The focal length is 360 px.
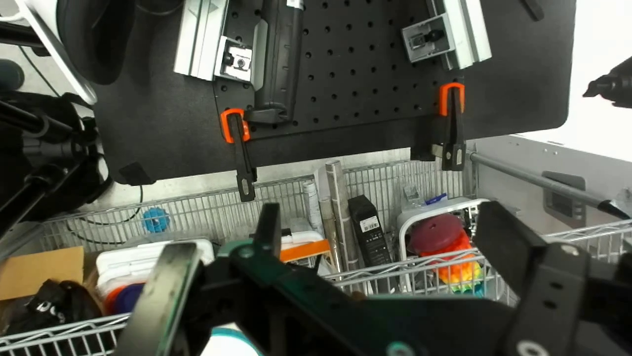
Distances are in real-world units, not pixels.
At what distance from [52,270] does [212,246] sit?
1.289ft

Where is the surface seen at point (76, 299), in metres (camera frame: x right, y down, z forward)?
(-0.574, 0.294, 0.873)

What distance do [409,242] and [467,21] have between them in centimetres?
79.8

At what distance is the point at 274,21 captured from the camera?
387 mm

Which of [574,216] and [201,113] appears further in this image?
[574,216]

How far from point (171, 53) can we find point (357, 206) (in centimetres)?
77.3

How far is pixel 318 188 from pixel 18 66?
964 mm

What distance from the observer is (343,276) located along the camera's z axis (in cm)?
57.6

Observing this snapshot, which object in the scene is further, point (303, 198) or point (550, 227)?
point (303, 198)

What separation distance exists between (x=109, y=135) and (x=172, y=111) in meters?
0.079

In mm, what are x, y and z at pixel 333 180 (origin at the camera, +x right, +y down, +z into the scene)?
(55, 9, 1085)

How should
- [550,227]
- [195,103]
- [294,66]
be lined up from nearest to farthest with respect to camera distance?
[294,66]
[195,103]
[550,227]

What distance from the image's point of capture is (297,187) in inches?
46.25

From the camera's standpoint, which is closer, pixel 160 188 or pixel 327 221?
pixel 327 221

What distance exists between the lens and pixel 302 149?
1.524 feet

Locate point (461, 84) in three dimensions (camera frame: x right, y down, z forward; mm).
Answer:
(183, -117, 453)

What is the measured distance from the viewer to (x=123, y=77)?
415 mm

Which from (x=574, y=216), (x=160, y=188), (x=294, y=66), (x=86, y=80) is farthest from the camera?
(x=160, y=188)

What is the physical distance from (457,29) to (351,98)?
138mm

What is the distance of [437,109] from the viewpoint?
0.462m

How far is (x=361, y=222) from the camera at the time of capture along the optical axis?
1063mm

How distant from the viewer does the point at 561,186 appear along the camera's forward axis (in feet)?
2.731

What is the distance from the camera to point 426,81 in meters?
0.451
